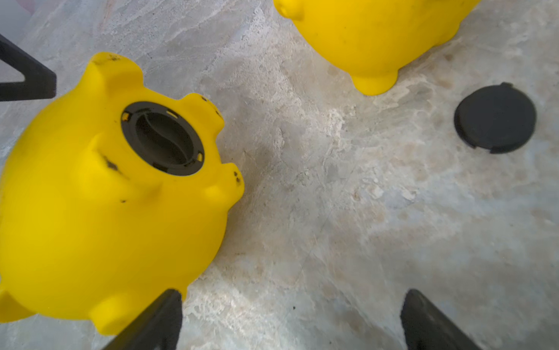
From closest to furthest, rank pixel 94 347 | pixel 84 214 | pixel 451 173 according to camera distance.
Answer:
pixel 84 214 < pixel 451 173 < pixel 94 347

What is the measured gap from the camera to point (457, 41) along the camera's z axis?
14.9 centimetres

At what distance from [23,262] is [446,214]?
190mm

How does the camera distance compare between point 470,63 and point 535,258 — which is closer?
point 535,258

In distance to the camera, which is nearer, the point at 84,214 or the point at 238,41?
the point at 84,214

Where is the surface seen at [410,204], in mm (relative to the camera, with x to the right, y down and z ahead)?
(73, 15, 140)

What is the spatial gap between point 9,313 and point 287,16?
190 millimetres

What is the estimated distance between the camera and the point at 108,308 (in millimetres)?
115

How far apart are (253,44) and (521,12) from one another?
184mm

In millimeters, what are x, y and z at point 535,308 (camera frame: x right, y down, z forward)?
(114, 55, 111)

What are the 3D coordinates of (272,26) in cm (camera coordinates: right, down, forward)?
(-0.6, -11.9, 21.2)

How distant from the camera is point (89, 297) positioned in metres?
0.11

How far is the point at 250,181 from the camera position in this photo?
18.4 cm

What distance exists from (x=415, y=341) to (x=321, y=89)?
14.4 cm

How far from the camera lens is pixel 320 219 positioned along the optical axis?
15.8cm

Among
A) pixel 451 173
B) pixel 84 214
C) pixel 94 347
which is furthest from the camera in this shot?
pixel 94 347

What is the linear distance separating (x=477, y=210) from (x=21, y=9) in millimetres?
708

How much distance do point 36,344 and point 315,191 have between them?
0.25 meters

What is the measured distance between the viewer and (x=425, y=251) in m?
0.13

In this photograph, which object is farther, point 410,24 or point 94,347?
point 94,347

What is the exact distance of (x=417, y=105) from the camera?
15.0 cm

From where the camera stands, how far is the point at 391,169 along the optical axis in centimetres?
14.8

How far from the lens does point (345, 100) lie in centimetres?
17.0
